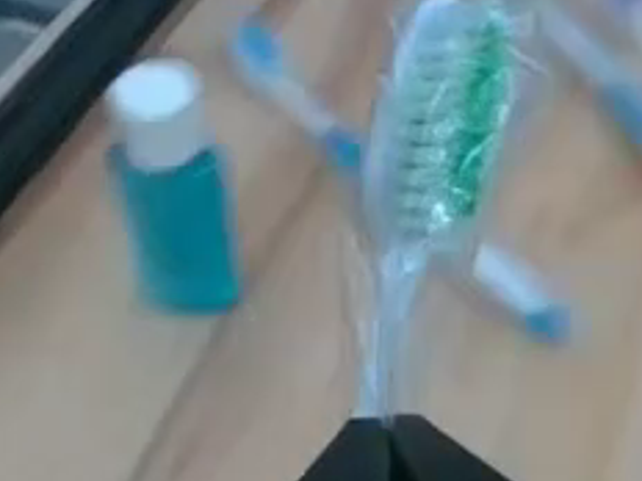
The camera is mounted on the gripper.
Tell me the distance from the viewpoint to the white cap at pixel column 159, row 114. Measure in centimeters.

23.5 cm.

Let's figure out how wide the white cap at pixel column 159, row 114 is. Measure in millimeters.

22 mm.

